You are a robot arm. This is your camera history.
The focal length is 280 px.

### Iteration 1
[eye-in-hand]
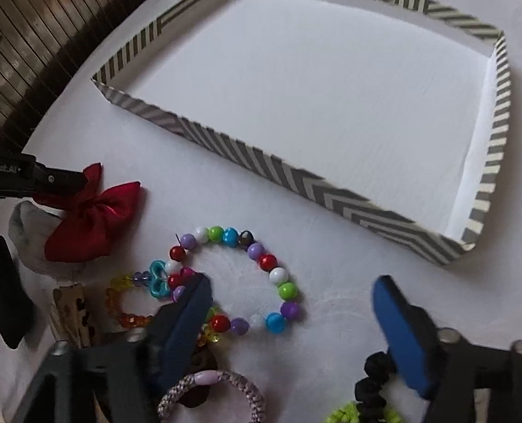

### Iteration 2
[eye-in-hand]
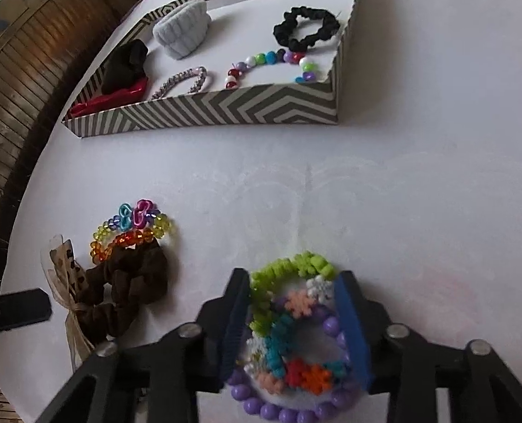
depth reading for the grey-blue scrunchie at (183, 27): 247 mm.
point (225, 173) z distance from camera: 180 mm.
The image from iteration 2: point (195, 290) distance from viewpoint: 155 mm.

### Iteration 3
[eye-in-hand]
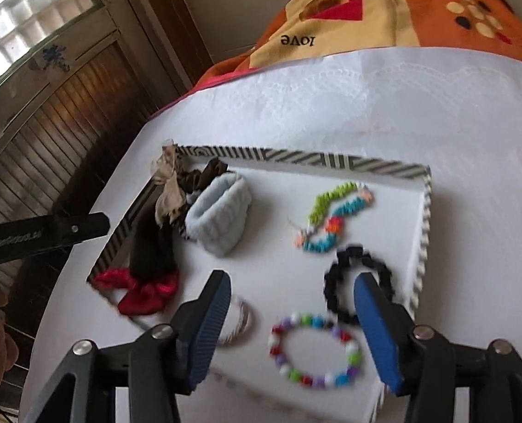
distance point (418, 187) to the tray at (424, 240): 78 mm.
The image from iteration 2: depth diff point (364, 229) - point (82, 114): -137 mm.
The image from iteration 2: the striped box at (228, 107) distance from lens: 174 mm.
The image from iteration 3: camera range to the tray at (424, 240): 190 mm.
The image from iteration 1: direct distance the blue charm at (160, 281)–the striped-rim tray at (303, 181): 101 mm.
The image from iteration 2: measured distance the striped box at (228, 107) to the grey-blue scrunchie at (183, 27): 162 mm.
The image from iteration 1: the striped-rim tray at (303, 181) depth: 135 mm.
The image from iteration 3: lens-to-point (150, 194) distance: 358 mm.
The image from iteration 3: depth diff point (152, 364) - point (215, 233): -202 mm.
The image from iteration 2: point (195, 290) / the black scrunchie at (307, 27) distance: 238 mm.
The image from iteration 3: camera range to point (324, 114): 323 mm.
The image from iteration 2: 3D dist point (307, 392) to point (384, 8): 306 mm.
